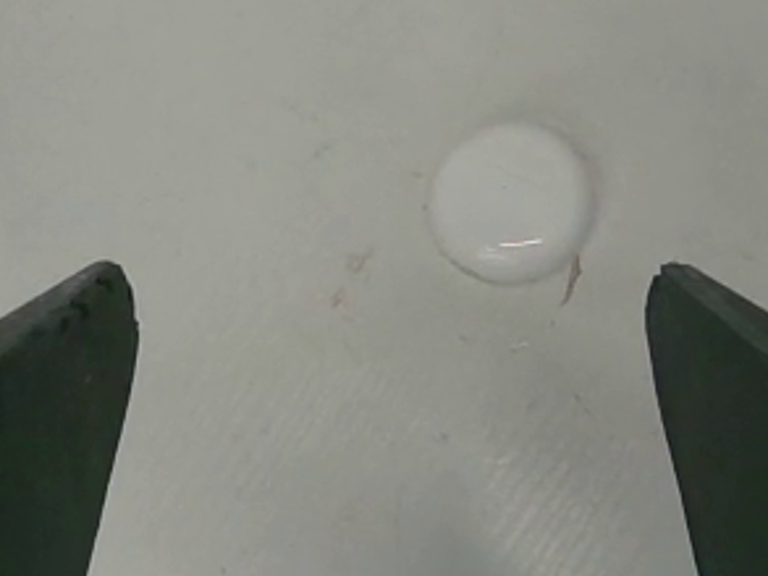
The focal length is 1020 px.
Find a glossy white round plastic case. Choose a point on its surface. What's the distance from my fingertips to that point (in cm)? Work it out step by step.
Where the fingertips would meet: pixel (392, 288), depth ≈ 14.9 cm
Glossy white round plastic case: pixel (512, 210), depth ≈ 31.0 cm
Ahead = object depth - fingertip depth = 31.0 - 14.9 = 16.1 cm
Right of the fingertips ≈ 3.5 cm
Down from the fingertips ≈ -0.4 cm
Total distance = √(ahead² + right² + down²) = √(16.1² + 3.5² + (-0.4)²) = 16.5 cm
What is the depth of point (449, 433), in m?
0.298
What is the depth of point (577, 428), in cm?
29.0
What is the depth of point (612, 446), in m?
0.286
